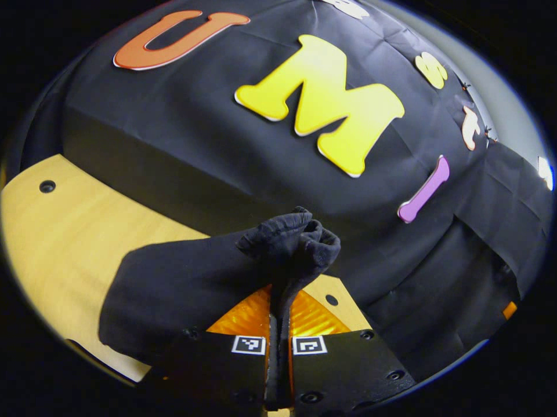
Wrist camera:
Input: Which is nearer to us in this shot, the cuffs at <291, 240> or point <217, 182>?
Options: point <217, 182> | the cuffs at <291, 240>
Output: the cuffs at <291, 240>
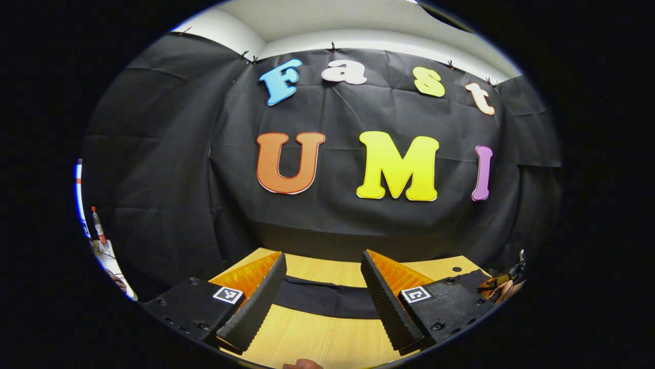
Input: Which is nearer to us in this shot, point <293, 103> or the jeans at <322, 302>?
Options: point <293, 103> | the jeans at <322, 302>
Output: the jeans at <322, 302>
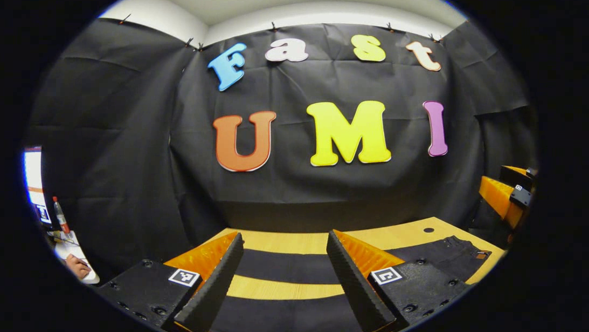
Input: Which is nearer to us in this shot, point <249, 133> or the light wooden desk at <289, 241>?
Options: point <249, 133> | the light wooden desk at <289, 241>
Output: the light wooden desk at <289, 241>
